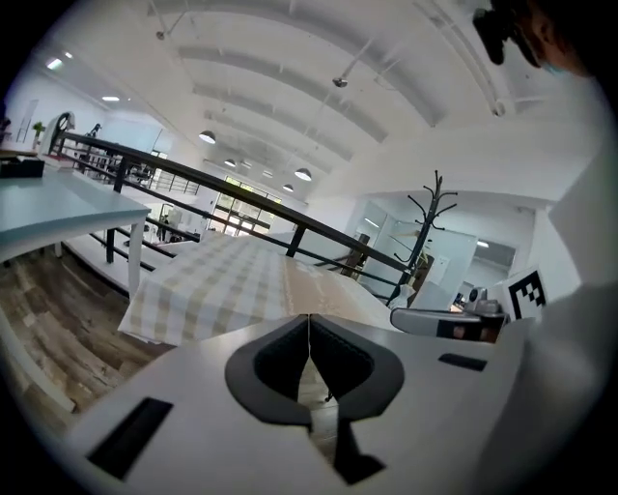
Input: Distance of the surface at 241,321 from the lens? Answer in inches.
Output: About 12.6 inches from the camera.
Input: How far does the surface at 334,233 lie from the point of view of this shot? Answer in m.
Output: 1.018 meters from the camera.
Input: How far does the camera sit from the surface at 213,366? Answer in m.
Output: The camera is 0.046 meters from the surface at 213,366.
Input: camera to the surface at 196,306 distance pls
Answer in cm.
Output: Around 28.6 centimeters.
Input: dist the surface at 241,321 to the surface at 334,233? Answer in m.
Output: Looks like 0.827 meters.
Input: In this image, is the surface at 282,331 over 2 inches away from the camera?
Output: Yes.
